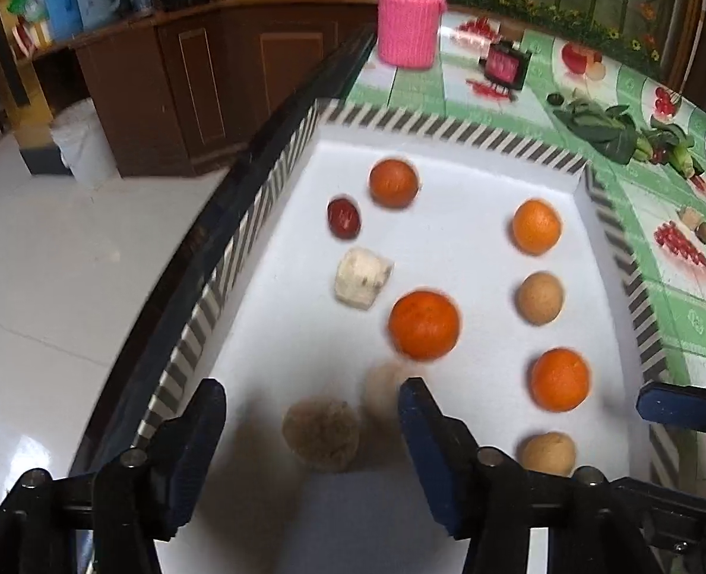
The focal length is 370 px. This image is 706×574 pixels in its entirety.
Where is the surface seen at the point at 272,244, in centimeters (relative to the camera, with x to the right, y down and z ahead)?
(-4.5, -2.4, 20.3)

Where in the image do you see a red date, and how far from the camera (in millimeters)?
(344, 218), 203 millimeters

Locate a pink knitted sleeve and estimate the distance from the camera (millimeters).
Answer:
[410, 15], 342 millimeters

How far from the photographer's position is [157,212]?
129.3 cm

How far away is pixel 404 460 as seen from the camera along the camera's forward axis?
0.138 metres

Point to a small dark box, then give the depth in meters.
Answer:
(505, 65), 0.380 meters

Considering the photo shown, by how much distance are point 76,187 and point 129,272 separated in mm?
798

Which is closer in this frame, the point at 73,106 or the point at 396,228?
the point at 396,228

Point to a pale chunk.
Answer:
[362,277]

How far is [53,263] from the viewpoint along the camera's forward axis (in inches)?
43.55

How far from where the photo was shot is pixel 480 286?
0.644 ft

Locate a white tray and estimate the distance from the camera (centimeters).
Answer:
(483, 401), 15.5 centimeters

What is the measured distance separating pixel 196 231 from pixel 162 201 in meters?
1.345

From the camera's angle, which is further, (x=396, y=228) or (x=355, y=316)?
(x=396, y=228)

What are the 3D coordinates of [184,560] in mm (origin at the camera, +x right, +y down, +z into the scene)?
(-62, 108, 102)

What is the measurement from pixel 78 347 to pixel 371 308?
1158 millimetres

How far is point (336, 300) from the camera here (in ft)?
0.602

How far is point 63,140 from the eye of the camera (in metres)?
1.185

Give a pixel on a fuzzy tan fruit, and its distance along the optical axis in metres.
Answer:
(322, 435), 0.128 metres

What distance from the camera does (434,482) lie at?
80 mm

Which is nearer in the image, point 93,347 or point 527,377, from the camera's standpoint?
point 527,377

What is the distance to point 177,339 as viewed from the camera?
0.124 metres

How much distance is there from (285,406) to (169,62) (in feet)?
4.457
